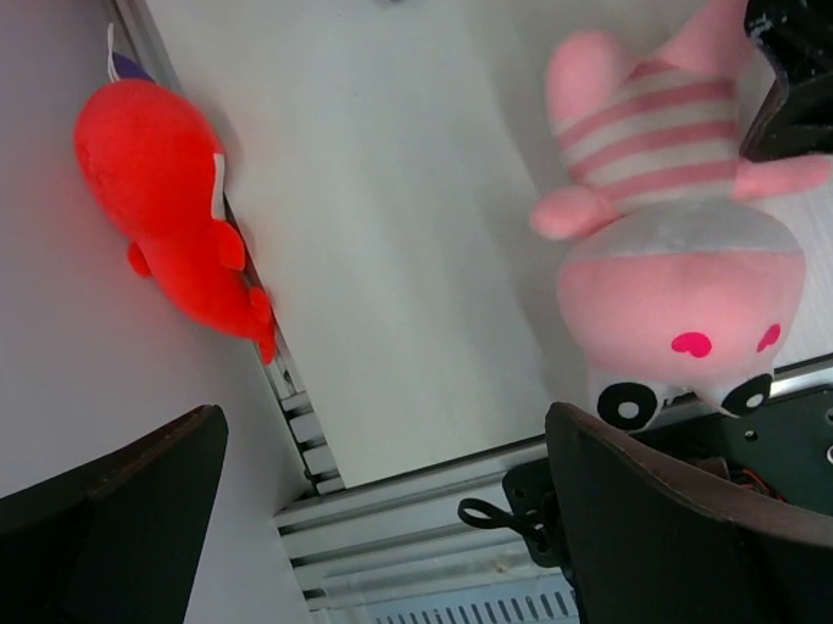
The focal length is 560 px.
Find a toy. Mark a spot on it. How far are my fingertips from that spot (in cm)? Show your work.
Where the fingertips would meet: at (383, 418), depth ≈ 14.9 cm
Toy: at (681, 281), depth ≈ 24.7 cm
Ahead = object depth - fingertip depth = 24.7 - 14.9 = 9.8 cm
Right of the fingertips ≈ 13.2 cm
Down from the fingertips ≈ -4.8 cm
Total distance = sqrt(ahead^2 + right^2 + down^2) = sqrt(9.8^2 + 13.2^2 + (-4.8)^2) = 17.1 cm
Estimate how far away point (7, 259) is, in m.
0.362
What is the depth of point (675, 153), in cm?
25.4
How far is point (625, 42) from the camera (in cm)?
31.0
